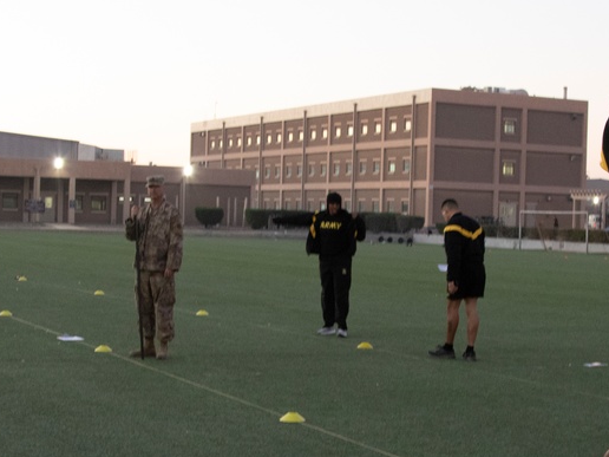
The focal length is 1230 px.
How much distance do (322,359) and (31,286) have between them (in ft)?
42.3

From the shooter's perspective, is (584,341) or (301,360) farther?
(584,341)

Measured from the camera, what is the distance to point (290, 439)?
9.00 metres

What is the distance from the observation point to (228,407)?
1042 centimetres

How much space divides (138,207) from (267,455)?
606cm

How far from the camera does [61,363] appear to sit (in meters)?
13.3

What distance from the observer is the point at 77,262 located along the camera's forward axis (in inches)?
1423

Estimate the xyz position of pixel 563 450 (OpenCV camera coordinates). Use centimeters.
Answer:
(186, 159, 874)

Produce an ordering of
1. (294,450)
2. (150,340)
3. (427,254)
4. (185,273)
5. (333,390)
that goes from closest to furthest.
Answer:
(294,450)
(333,390)
(150,340)
(185,273)
(427,254)

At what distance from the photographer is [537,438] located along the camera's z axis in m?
9.19

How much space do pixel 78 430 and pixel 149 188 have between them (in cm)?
484

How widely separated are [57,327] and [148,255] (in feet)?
13.3

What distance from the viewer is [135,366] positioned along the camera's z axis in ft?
42.8

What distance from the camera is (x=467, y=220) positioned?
14.2 m

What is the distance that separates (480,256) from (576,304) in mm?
9811

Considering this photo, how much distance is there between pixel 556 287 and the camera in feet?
94.6

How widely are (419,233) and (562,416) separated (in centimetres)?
6753

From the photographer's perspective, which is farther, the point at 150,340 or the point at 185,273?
the point at 185,273

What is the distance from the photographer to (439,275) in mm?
33529

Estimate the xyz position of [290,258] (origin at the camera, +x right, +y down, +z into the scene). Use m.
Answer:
(-0.47, 1.04, 43.19)

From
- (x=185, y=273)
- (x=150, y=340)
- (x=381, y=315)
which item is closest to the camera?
(x=150, y=340)

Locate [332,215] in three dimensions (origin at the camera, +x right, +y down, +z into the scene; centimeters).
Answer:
(38, -18, 1679)

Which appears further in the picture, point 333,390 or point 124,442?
point 333,390
